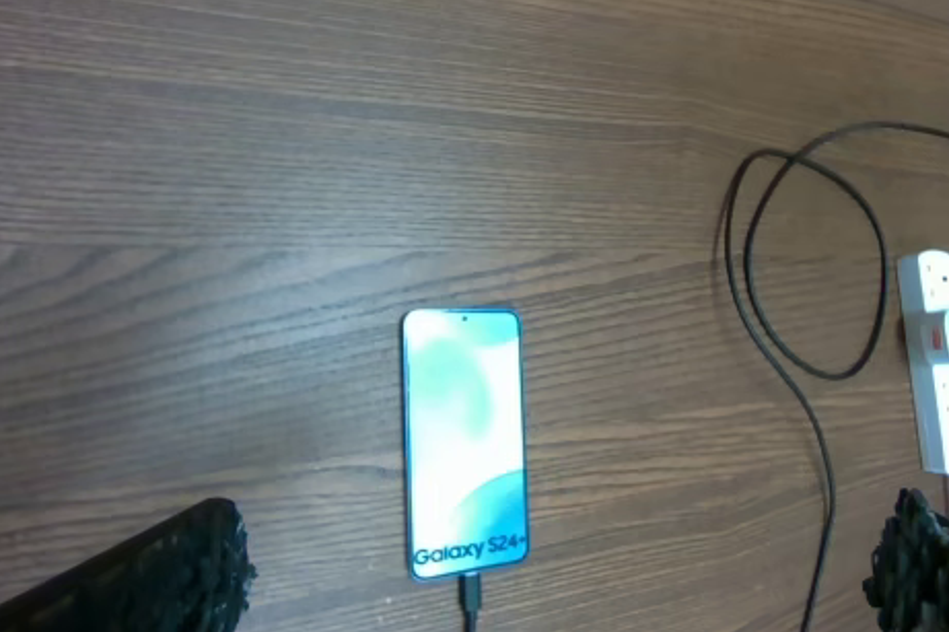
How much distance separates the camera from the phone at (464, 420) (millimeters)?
408 mm

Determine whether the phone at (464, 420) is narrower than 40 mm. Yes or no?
no

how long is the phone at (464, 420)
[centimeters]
15.7 cm

